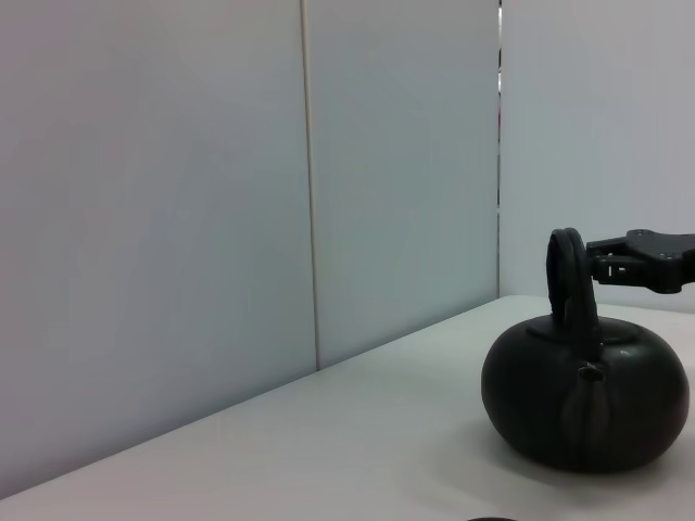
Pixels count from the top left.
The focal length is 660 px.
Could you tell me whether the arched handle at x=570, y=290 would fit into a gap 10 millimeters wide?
no

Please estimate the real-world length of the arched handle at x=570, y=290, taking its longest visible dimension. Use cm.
8.1 centimeters

